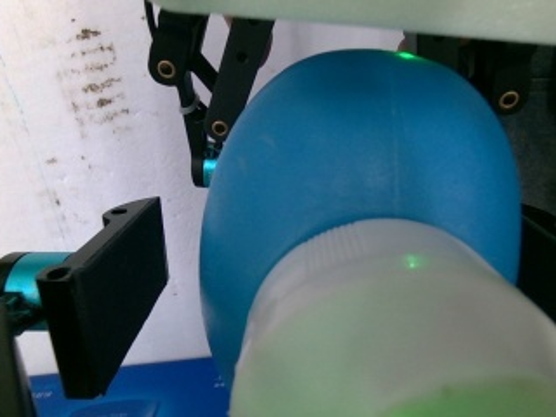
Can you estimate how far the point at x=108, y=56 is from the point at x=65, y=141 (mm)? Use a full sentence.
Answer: Measured point to point, the point at x=65, y=141 and the point at x=108, y=56 are 70 mm apart.
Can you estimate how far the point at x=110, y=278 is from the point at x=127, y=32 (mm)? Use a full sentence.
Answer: Measured point to point, the point at x=127, y=32 and the point at x=110, y=278 are 239 mm apart.
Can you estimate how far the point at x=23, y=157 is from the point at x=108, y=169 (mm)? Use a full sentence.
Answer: Measured point to point, the point at x=108, y=169 and the point at x=23, y=157 are 62 mm apart.
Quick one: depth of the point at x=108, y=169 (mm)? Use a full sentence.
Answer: Measured from the camera, the point at x=108, y=169 is 286 mm away.
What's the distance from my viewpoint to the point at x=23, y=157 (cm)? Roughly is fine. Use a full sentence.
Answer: The point at x=23, y=157 sits 28 cm from the camera.
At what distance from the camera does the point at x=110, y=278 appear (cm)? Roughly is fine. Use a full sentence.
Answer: In this image, the depth of the point at x=110, y=278 is roughly 8 cm.
